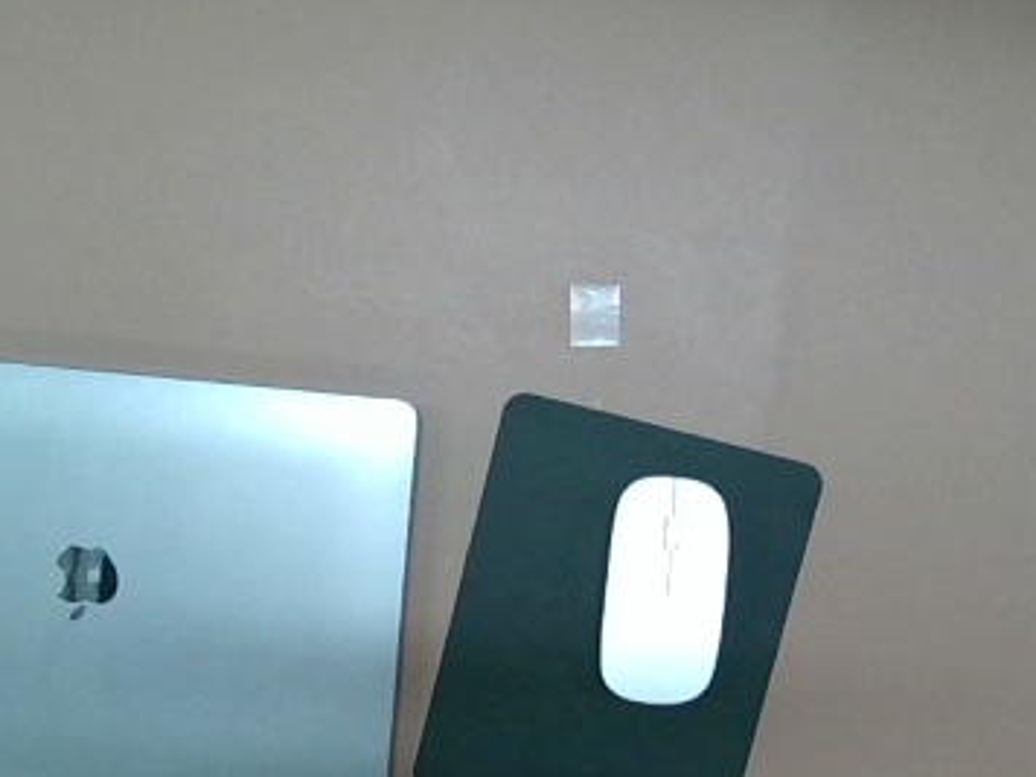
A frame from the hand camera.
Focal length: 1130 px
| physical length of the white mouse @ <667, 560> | 0.111 m |
